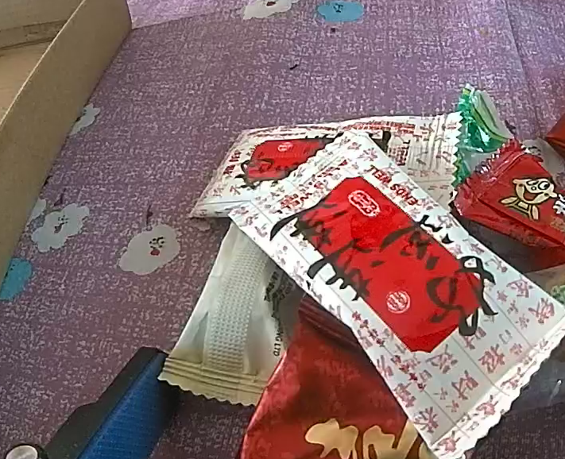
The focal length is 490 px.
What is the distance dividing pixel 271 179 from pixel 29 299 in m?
0.09

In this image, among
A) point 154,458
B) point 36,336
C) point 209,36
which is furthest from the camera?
point 209,36

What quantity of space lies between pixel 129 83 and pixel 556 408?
0.626ft

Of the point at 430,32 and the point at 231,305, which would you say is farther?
the point at 430,32

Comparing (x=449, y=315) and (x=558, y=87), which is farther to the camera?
(x=558, y=87)

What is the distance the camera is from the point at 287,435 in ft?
0.29

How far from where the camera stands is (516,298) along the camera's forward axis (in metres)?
0.08

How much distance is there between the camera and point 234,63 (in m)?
0.19

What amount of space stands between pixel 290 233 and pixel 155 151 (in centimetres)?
8.2

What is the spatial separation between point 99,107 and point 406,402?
165 mm

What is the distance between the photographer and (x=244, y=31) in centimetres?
19.8

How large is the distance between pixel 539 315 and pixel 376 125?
7.0 cm

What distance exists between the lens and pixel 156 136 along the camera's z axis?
171mm

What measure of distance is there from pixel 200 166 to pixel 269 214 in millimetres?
55

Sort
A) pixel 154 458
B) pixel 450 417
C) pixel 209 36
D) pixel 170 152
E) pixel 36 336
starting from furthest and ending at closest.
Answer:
pixel 209 36 > pixel 170 152 > pixel 36 336 > pixel 154 458 > pixel 450 417

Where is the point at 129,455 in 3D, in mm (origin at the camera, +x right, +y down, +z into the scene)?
(-34, 47, 92)

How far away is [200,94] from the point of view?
7.05 inches

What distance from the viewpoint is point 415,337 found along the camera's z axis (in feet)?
0.28

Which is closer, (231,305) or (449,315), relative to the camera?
(449,315)

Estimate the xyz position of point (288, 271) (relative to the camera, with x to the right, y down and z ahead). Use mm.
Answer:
(1, 9, 101)

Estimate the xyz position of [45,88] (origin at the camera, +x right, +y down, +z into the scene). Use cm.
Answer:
(-8.7, -4.8, 15.7)

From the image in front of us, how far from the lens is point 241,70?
183 mm

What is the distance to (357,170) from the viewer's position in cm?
11.1
